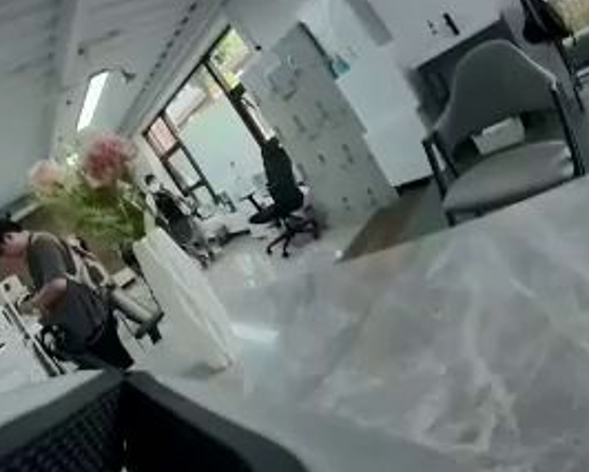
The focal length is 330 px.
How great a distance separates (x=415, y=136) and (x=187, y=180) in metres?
3.306

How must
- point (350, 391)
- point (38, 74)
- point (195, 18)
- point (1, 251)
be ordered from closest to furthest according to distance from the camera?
point (350, 391) → point (1, 251) → point (38, 74) → point (195, 18)

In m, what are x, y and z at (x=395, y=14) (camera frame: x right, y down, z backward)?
(0.933, -1.688, -2.572)

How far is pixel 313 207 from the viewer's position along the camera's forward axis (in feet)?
12.209

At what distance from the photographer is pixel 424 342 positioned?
337mm

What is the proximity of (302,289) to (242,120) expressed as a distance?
13.575 feet

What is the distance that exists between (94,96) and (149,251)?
3192 mm

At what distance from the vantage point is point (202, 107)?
4.489 meters

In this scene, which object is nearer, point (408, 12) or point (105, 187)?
point (105, 187)

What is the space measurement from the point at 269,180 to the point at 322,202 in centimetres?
72.2

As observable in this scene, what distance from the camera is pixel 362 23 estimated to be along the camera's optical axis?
2.480 metres

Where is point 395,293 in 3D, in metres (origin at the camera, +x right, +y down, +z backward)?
(0.120, 0.067, -0.430)

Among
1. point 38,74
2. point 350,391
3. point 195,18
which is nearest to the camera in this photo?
point 350,391

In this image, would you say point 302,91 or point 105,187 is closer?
point 105,187

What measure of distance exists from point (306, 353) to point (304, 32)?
9.433 ft

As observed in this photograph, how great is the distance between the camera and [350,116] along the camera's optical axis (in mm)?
2910

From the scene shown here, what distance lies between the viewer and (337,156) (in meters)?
3.186

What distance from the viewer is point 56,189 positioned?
308mm

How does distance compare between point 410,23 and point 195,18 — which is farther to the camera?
point 195,18

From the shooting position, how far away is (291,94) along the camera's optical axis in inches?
119.14

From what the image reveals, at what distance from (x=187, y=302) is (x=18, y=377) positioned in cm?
87.0

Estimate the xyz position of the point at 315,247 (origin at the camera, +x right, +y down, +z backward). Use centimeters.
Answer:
(20.3, 10.6, -344.3)

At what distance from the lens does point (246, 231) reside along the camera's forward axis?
208.71 inches
